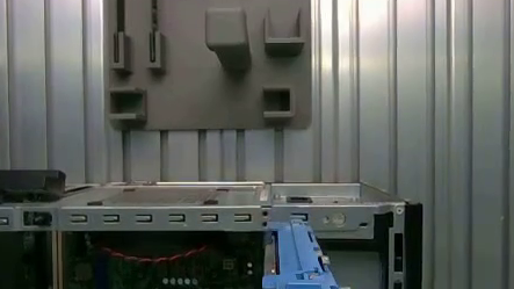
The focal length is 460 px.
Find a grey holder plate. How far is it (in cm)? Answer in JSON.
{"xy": [208, 22], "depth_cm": 33.1}
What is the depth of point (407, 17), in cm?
47.7
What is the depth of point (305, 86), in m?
0.472
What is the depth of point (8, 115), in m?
0.478
